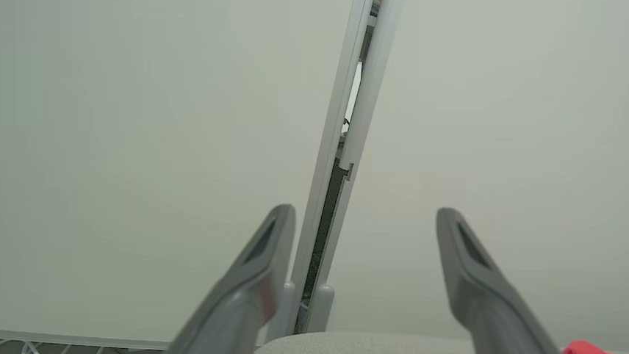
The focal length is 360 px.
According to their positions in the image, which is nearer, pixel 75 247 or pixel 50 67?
pixel 50 67

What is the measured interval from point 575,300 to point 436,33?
0.724 m

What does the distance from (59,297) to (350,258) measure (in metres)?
0.517

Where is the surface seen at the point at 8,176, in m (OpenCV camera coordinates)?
(-0.469, 0.001, 0.609)

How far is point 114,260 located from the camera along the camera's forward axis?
0.663m

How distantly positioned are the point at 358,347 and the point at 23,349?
70.3 cm

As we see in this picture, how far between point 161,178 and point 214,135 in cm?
11.4

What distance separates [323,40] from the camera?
586mm

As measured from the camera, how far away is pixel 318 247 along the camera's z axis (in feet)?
2.290

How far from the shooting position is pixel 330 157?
0.644 meters

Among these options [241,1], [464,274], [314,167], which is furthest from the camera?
[314,167]

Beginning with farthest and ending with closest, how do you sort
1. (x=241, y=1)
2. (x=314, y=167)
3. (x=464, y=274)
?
(x=314, y=167) → (x=241, y=1) → (x=464, y=274)

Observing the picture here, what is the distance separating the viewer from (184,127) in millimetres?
609

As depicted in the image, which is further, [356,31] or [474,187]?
[474,187]

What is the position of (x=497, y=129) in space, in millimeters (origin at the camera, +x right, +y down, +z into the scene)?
(341, -91, 639)

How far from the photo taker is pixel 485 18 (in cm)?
58.1

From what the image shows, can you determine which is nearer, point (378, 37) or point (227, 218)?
point (378, 37)

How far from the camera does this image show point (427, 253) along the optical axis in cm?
71.0

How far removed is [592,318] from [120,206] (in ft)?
3.565

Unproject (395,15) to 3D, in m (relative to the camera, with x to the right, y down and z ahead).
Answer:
(0.130, -0.258, 0.576)

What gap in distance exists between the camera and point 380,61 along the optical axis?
1.962 ft

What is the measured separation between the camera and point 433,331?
0.773 metres

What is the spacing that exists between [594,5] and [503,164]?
1.055ft
